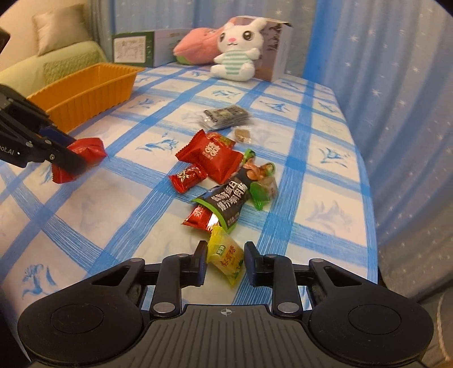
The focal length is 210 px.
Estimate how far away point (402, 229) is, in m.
0.72
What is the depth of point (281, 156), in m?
0.28
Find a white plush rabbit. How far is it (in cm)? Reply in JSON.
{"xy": [239, 44], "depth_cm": 41.5}
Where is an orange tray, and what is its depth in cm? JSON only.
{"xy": [74, 98], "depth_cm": 25.2}
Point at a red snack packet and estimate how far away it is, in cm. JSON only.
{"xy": [192, 175], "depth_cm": 22.0}
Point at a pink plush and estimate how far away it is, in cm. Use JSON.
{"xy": [197, 49], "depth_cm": 52.0}
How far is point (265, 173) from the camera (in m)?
0.22
